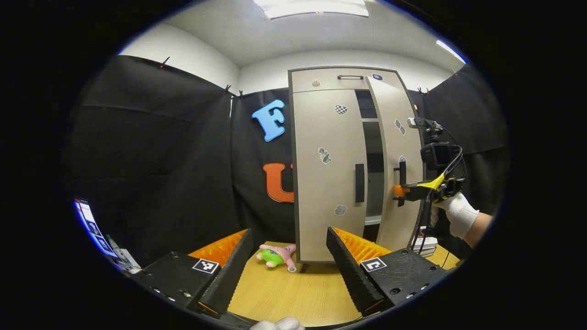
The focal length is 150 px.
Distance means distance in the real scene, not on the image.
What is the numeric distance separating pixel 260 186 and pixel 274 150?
30.1 cm

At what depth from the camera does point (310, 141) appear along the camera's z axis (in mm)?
495

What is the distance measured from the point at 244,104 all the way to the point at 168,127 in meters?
0.636

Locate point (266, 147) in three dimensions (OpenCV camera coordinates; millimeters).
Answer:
(-176, -158, 1006)

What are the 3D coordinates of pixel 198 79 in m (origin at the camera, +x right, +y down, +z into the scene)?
(-0.643, -0.685, 0.685)

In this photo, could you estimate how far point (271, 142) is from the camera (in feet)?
3.290

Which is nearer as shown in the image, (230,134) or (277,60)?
(230,134)

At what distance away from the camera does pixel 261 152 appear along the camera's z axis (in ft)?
3.319

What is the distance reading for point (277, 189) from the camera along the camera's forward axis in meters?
0.995

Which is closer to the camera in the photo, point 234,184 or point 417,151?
point 417,151

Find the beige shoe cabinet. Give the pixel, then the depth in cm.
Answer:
(321, 151), 48.8 cm

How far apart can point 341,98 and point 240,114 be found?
0.816 m

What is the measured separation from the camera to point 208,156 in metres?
0.819

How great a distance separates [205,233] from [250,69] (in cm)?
187.3

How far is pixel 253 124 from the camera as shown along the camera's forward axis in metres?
1.025

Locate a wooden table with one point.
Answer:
(285, 293)

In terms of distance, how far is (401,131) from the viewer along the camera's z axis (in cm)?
35.5

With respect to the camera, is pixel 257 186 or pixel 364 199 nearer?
pixel 364 199

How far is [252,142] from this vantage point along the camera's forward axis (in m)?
1.012

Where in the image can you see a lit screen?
(91, 227)
